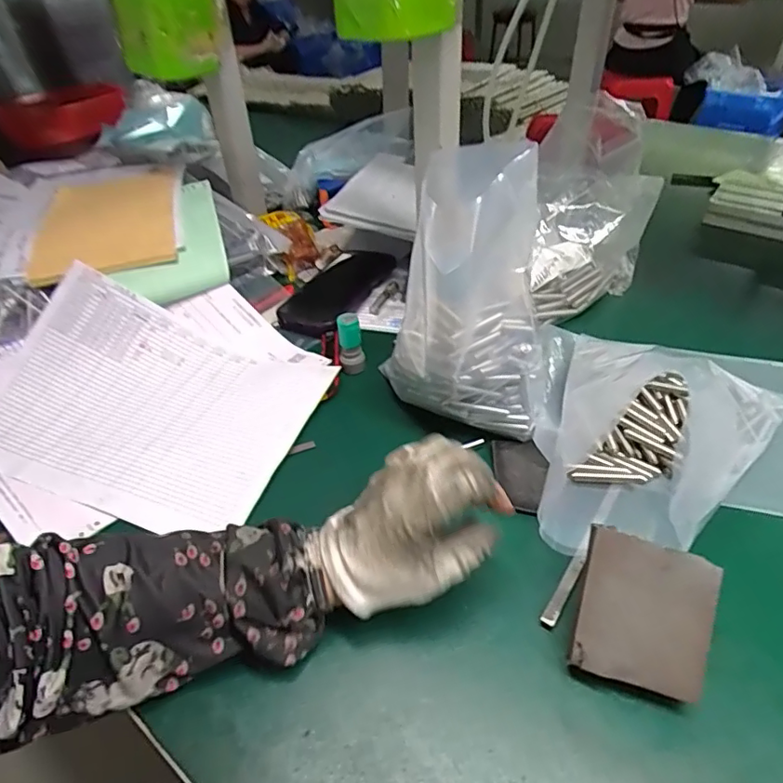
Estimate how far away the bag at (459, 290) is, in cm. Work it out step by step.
Opposite edges: (489, 141), (481, 430)
Actual size: about 23.3 cm
Size in the image = sqrt((489 - 481)^2 + (430 - 141)^2) = 289 px
Focal length: about 550 px
Depth = focal length * actual size / size in the image = 550 * 23.3 / 289 = 44.3 cm
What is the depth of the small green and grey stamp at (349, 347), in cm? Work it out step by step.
Opposite edges: (346, 313), (355, 374)
Actual size: about 6.1 cm
Size in the image = sqrt((355 - 346)^2 + (374 - 313)^2) = 62 px
Depth = focal length * actual size / size in the image = 550 * 6.1 / 62 = 54.1 cm
